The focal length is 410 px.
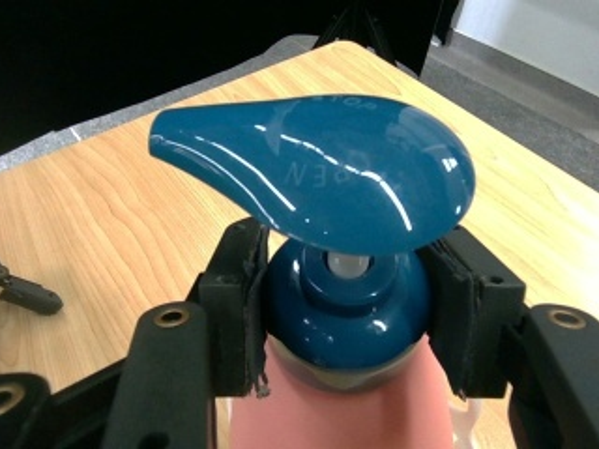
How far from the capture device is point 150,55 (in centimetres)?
127.1

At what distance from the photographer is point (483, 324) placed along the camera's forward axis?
74 mm

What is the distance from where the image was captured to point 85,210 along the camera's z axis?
386mm

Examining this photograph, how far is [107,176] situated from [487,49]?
1.664m

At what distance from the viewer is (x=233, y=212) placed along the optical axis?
38.2cm

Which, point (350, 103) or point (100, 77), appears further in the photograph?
point (100, 77)

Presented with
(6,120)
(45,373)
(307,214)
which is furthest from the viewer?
(6,120)

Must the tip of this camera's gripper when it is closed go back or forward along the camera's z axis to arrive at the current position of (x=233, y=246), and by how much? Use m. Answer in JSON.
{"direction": "back", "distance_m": 0.024}

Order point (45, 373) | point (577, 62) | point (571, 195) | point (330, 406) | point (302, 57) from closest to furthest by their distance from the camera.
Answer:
point (330, 406), point (45, 373), point (571, 195), point (302, 57), point (577, 62)

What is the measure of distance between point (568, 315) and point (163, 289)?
0.309 metres

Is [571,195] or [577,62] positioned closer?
[571,195]

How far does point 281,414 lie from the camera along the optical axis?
9.6 cm

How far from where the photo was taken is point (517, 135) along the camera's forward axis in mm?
1406

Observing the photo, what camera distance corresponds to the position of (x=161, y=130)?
0.066m

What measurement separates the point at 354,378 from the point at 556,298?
304 mm

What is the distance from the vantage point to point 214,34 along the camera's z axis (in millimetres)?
1383

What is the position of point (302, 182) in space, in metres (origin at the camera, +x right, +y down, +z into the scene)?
(0.000, -0.006, 0.060)

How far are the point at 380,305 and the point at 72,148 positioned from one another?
456 mm

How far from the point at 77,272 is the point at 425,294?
1.095ft

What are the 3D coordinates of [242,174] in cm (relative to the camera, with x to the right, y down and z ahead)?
(-0.9, -0.8, 6.3)

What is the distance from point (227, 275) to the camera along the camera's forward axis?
76 mm

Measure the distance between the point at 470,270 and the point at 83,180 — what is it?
0.420 m

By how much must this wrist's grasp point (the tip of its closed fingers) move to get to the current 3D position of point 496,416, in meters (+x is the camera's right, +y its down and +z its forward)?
(0.121, 0.121, 0.155)

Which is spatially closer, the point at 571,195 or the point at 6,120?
the point at 571,195

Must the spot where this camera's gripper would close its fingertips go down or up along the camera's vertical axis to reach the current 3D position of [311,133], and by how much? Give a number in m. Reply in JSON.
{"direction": "up", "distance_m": 0.020}

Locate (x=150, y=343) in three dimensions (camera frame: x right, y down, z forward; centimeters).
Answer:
(-2.3, 1.8, 6.2)

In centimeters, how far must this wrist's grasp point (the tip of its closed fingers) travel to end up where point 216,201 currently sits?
29.4
